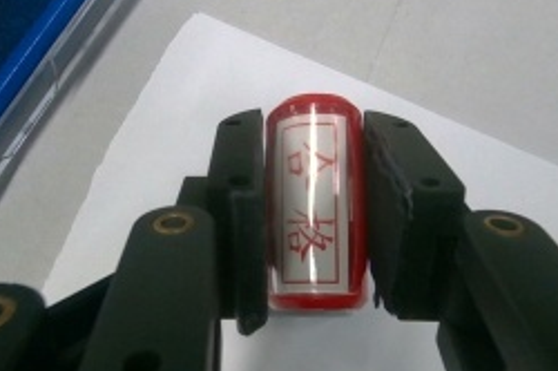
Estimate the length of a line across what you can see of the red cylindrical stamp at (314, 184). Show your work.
Physical size ~ 4.7 cm
Edges: (312, 94), (319, 309)
Apparent size = sqrt((319 - 312)**2 + (309 - 94)**2) = 215 px
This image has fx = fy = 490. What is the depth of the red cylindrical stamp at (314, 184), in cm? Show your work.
Depth = focal length * physical size / apparent size = 490 * 4.7 / 215 = 10.7 cm
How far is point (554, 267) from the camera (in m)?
0.069
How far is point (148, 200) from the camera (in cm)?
14.3
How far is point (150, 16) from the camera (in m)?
0.158
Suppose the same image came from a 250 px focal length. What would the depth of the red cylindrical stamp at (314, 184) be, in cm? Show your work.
Depth = focal length * physical size / apparent size = 250 * 4.7 / 215 = 5.5 cm
